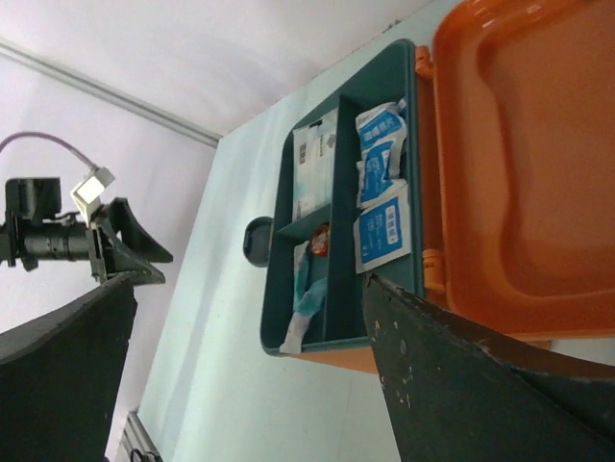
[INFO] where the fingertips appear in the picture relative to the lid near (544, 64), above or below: below
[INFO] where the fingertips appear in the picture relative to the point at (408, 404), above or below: above
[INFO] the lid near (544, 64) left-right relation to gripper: right
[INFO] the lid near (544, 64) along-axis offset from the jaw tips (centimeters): 14
